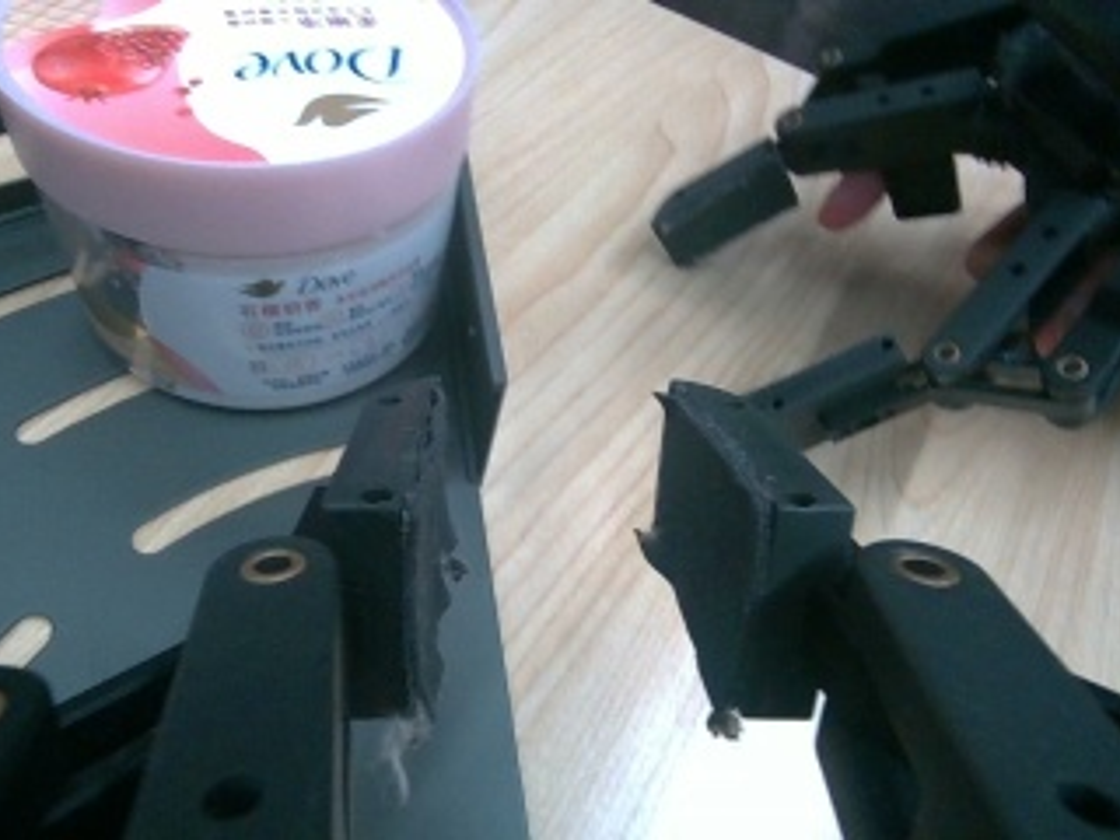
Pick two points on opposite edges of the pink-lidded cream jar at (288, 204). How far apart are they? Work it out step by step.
Physical size ≈ 8.0 cm
Edges: (47, 204), (453, 204)
Size in the image = 453 − 47 = 406 px
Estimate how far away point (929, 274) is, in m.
0.257
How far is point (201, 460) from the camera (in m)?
0.173
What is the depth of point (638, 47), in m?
0.321
